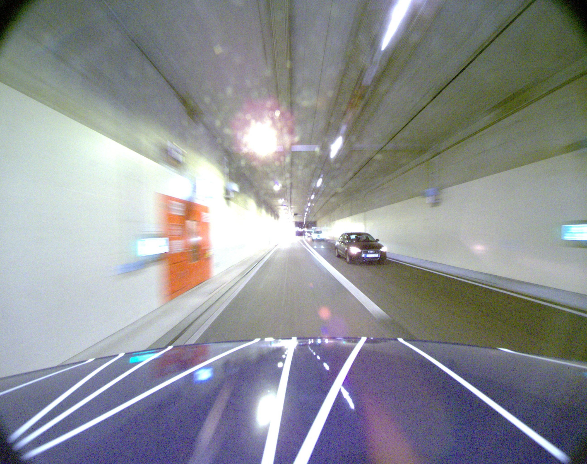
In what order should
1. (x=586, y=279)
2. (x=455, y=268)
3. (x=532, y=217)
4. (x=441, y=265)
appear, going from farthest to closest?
(x=441, y=265) > (x=455, y=268) > (x=532, y=217) > (x=586, y=279)

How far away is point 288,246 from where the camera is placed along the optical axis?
23568 millimetres

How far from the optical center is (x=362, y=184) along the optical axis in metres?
15.2

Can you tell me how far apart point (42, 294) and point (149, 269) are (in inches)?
66.5

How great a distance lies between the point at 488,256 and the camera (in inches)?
249

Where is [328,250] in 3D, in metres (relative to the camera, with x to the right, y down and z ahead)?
(2.68, 1.30, 16.16)

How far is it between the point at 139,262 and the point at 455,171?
9861 mm

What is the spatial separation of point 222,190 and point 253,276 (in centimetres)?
369

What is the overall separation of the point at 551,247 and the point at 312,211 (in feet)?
105

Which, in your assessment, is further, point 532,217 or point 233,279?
point 233,279

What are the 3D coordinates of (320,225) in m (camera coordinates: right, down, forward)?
(7.28, -2.52, 57.38)

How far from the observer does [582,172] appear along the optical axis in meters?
4.19

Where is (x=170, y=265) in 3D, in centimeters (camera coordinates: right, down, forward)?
(-287, 73, 478)

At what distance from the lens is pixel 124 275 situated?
11.2 ft

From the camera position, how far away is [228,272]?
28.3ft

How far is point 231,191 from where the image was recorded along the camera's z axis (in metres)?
8.35

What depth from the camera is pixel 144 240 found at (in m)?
3.94

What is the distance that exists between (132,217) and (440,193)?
10050 millimetres

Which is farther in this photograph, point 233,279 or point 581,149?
point 233,279

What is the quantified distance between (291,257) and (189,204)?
27.3ft

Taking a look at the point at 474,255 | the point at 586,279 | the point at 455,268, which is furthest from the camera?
the point at 455,268

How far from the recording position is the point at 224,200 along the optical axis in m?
8.44
